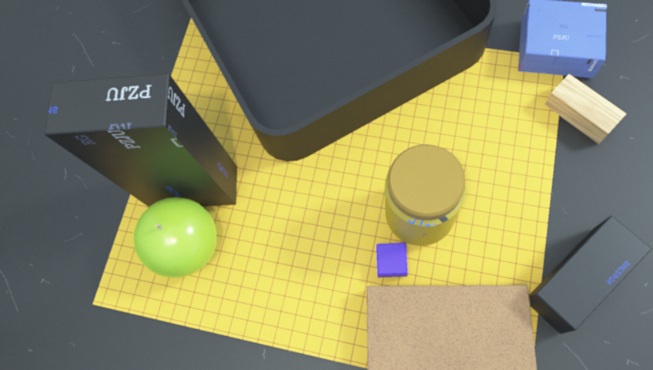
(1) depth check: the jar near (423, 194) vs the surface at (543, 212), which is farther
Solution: The surface at (543, 212)
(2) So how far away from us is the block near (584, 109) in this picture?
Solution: About 50.0 centimetres
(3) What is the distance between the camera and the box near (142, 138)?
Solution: About 38.0 centimetres
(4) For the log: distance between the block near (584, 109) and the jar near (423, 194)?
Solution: About 19.7 centimetres
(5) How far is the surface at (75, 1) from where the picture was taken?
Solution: About 63.5 centimetres
